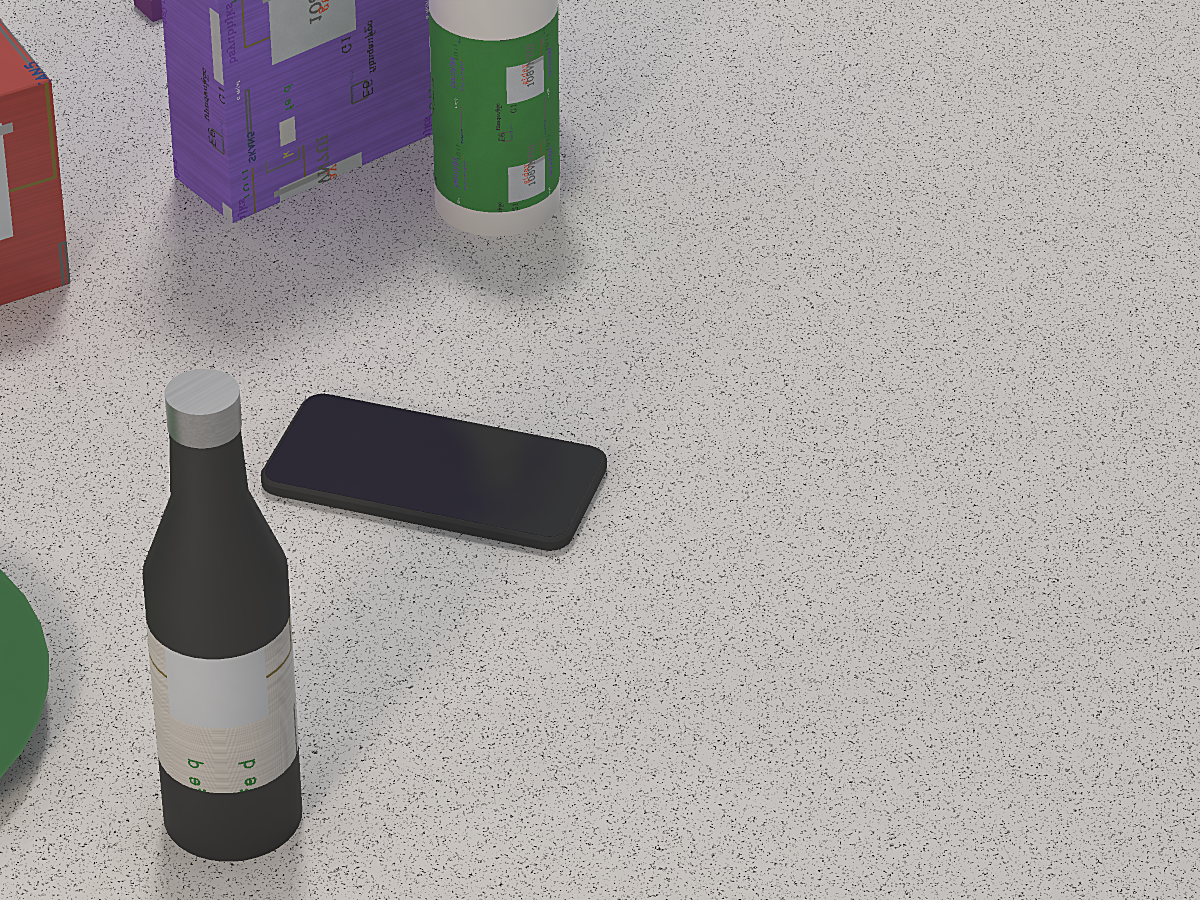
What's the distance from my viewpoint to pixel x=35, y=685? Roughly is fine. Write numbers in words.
One hundred ninety-six centimetres.
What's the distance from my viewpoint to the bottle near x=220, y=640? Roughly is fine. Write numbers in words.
One hundred eighty-three centimetres.
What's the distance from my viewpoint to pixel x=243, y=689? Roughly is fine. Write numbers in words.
One hundred eighty-four centimetres.
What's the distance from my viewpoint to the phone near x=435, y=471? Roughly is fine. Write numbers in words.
Two hundred ten centimetres.
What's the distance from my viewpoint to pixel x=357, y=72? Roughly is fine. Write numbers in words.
Two hundred twenty-seven centimetres.
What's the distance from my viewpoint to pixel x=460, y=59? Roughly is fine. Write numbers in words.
Two hundred nineteen centimetres.
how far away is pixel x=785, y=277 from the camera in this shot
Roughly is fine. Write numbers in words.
Two hundred twenty-three centimetres.
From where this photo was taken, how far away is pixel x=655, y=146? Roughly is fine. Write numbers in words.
Two hundred thirty-two centimetres.
